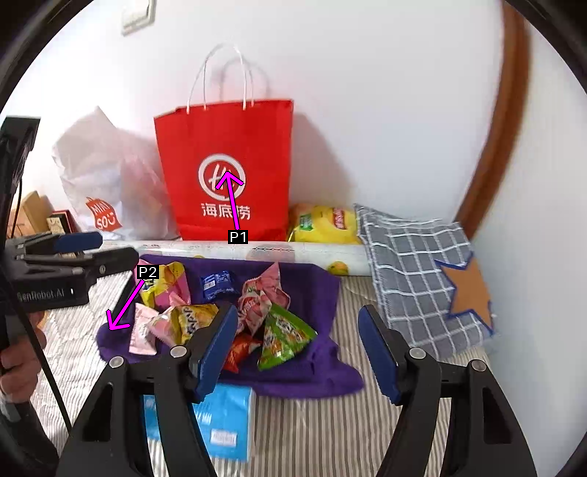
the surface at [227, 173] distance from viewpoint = 13 inches.
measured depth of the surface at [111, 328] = 9 inches.
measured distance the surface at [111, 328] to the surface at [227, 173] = 12 inches.
